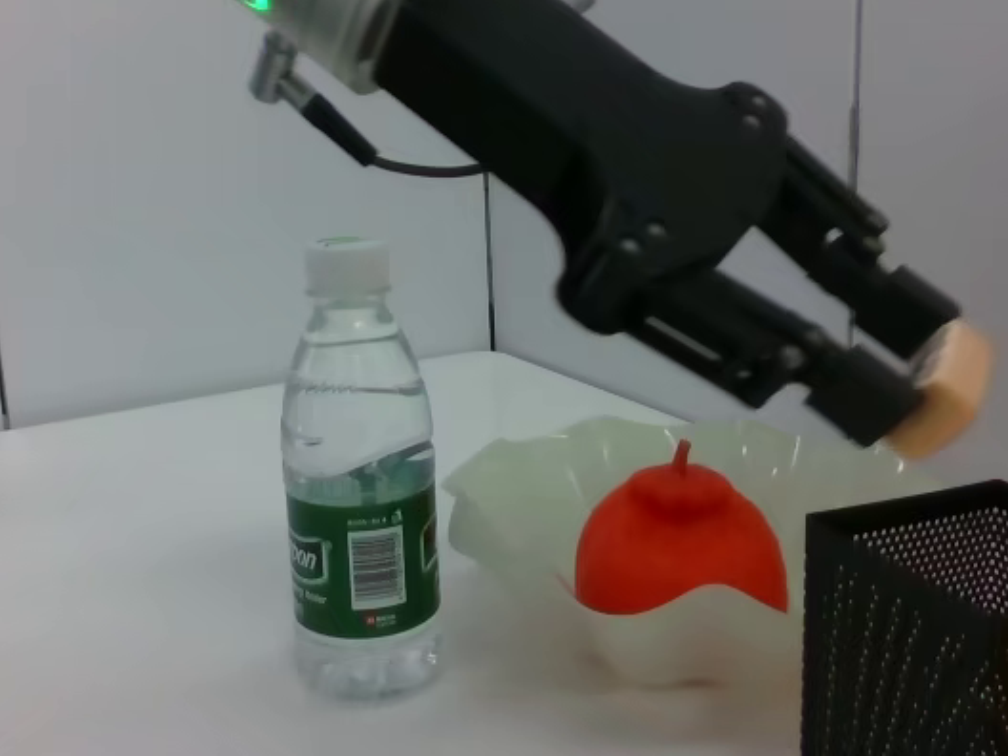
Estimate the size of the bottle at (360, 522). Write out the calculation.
Real size ≈ 18.0 cm
Opposite edges: (351, 238), (366, 698)
Apparent size = √((366 - 351)² + (698 - 238)²) = 460 px
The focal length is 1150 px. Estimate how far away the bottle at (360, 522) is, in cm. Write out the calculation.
Distance = focal length · real size / apparent size = 1150 · 18.0 / 460 = 45.0 cm
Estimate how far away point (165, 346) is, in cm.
89.6
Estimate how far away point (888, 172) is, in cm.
61.0
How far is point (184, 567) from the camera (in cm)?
59.0
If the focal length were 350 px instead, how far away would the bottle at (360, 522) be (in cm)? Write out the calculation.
Distance = focal length · real size / apparent size = 350 · 18.0 / 460 = 13.7 cm
